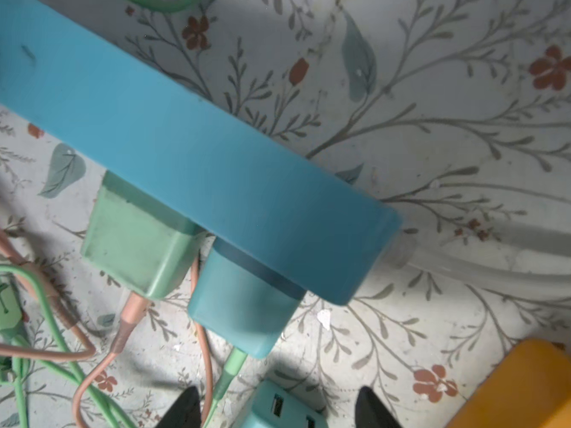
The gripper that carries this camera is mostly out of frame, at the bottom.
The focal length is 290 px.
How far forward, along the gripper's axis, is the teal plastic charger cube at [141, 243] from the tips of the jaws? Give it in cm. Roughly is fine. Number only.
4
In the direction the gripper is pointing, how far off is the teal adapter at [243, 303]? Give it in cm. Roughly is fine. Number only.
3
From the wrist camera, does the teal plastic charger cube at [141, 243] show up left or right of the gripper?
left
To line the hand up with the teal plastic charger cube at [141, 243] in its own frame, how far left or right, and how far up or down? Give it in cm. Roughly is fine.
left: 6 and up: 4
